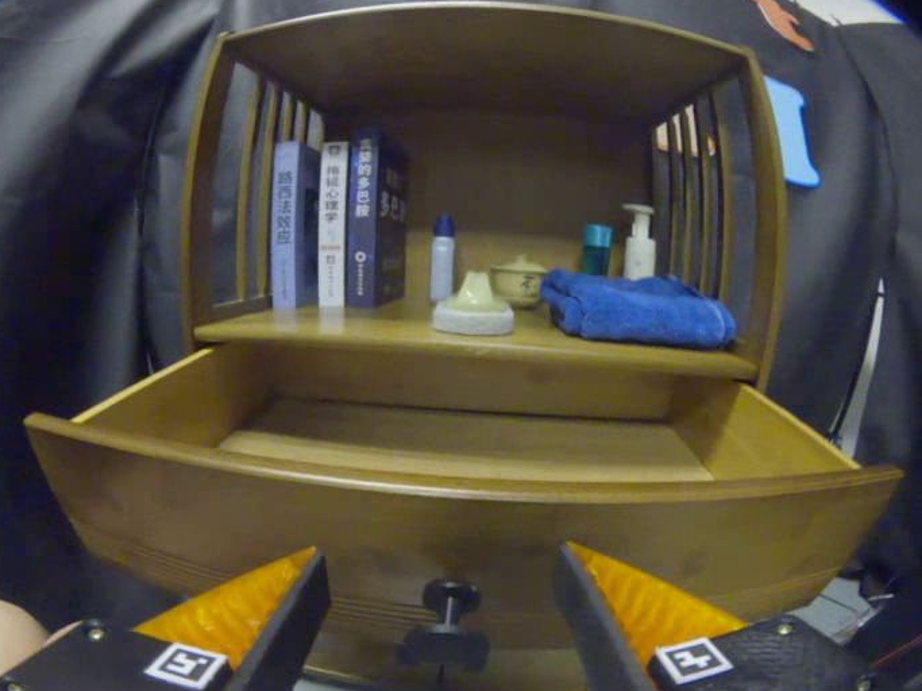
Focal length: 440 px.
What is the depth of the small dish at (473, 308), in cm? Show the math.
Real size ≈ 6.4 cm
Opposite edges: (436, 302), (508, 302)
Size in the image = 508 − 436 = 72 px
Distance from the camera = focal length × real size / size in the image = 440 × 6.4 / 72 = 39.1 cm
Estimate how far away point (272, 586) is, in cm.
11.3
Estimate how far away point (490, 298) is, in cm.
38.3
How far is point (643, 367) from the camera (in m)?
0.34
